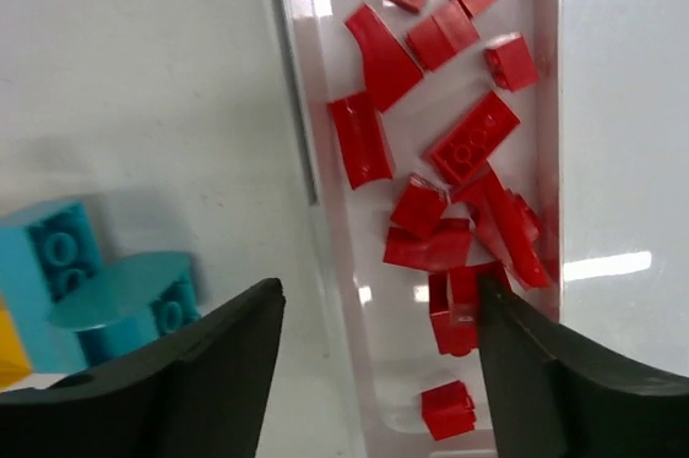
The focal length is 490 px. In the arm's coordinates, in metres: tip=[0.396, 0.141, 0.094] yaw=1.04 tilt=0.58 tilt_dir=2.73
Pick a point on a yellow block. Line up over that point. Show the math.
Yellow block: at (12, 352)
Spot straight below the gripper: (389, 244)
Offset right in the picture ~ -0.147 m
Offset up in the picture ~ -0.039 m
Picture right, in the arm's axes = (cos(yaw), sin(yaw)) = (cos(1.04), sin(1.04)) = (0.506, 0.862)
Picture up, in the arm's axes = (-sin(yaw), cos(yaw)) = (-0.862, 0.506)
Move = offset right * picture right + offset up * picture up = -0.147 * (0.506, 0.862) + (-0.039) * (-0.862, 0.506) = (-0.041, -0.146) m
Goal = tip + move = (0.396, 0.141) + (-0.041, -0.146) = (0.355, -0.005) m
Length of the move = sqrt((-0.041)**2 + (-0.146)**2) = 0.152 m
Lined up before the move (within 0.02 m)? 0.152 >= 0.02, so no
